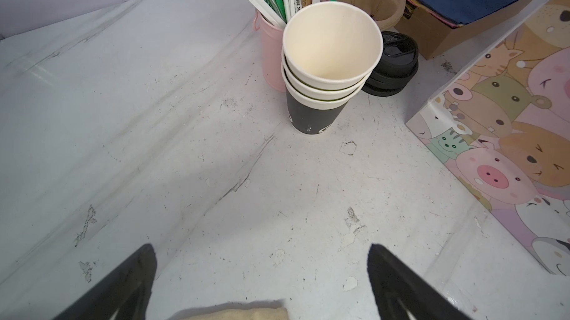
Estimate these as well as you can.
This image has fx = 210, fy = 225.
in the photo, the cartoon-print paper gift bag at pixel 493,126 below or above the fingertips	above
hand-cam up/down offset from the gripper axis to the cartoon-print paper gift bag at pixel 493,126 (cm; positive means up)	0.5
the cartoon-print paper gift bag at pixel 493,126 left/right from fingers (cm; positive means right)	22.2
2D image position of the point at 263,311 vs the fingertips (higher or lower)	lower
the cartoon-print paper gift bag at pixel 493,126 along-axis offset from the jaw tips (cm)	12.4
